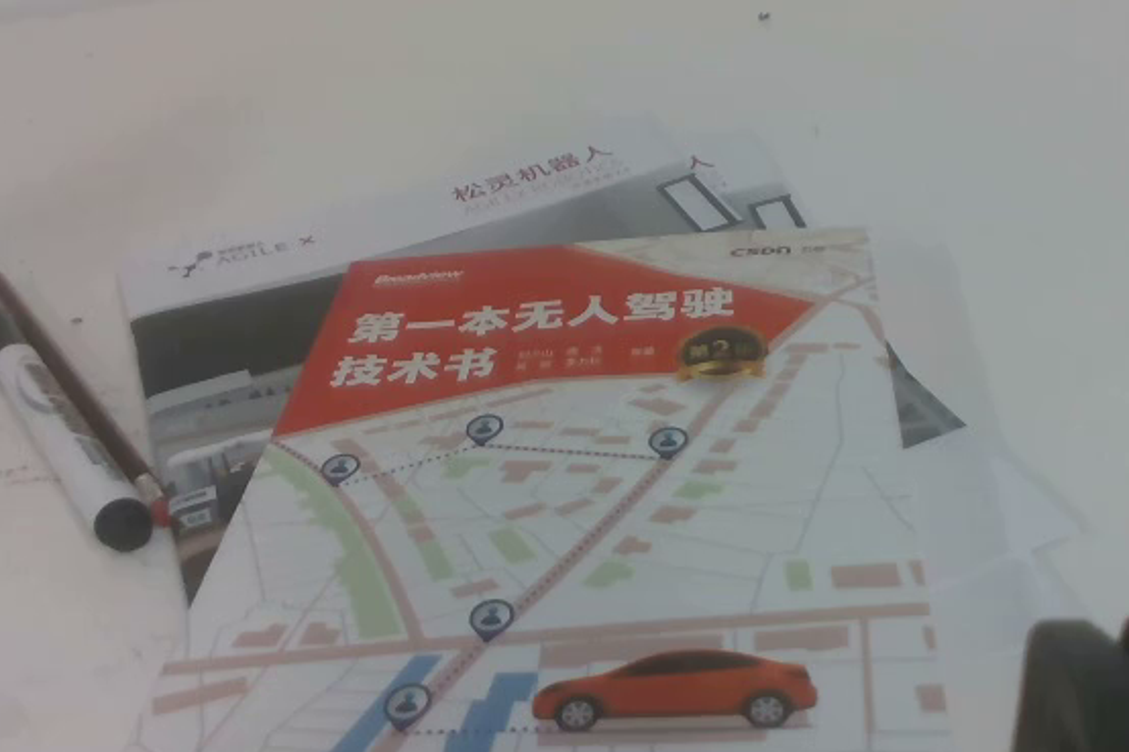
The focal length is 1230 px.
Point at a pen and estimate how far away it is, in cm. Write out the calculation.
Location: (98, 490)
Opposite edges: (38, 445), (77, 416)
Apparent span = √((77 − 38)² + (445 − 416)²) = 49 px
Actual span ≈ 1.5 cm
Distance = focal length × actual span ÷ apparent span = 1230 × 1.5 ÷ 49 = 37.7 cm
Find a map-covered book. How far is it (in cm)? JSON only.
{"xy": [565, 640], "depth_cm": 27.6}
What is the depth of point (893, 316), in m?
0.38
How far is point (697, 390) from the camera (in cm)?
34.2
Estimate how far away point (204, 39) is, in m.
0.66
